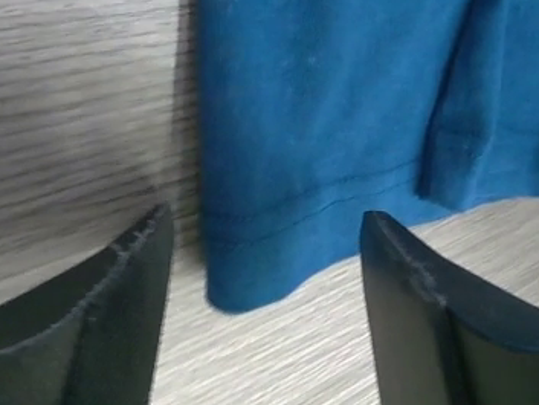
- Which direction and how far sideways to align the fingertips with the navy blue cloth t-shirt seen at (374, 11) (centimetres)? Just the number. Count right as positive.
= 3
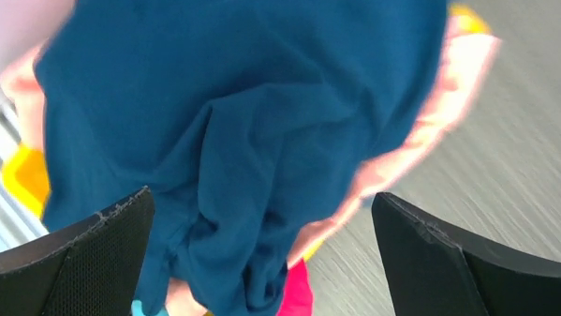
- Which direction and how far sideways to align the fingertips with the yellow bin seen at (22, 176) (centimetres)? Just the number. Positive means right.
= -21
